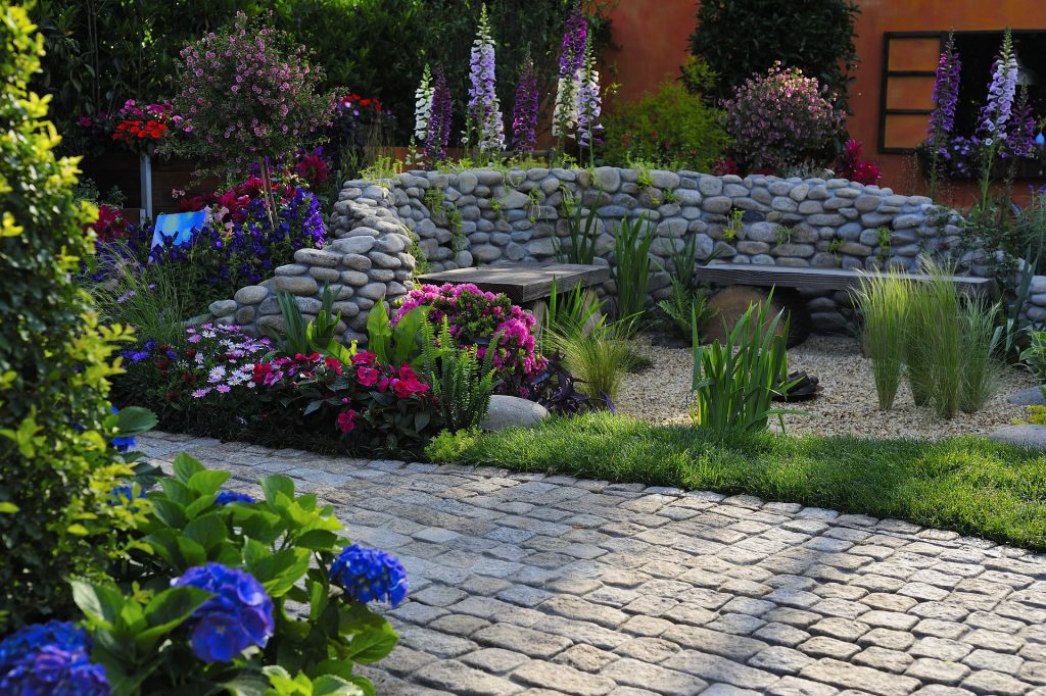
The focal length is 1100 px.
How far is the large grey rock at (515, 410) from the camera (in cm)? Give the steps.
Opposite edges: (486, 410), (548, 415)
Physical size ≈ 32.3 cm
Size in the image = √((548 − 486)² + (415 − 410)²) = 62 px
Depth = focal length × physical size / size in the image = 1100 × 32.3 / 62 = 573.1 cm
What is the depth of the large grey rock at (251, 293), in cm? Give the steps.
Opposite edges: (233, 297), (268, 293)
Physical size ≈ 20.9 cm
Size in the image = √((268 − 233)² + (297 − 293)²) = 35 px
Depth = focal length × physical size / size in the image = 1100 × 20.9 / 35 = 656.9 cm
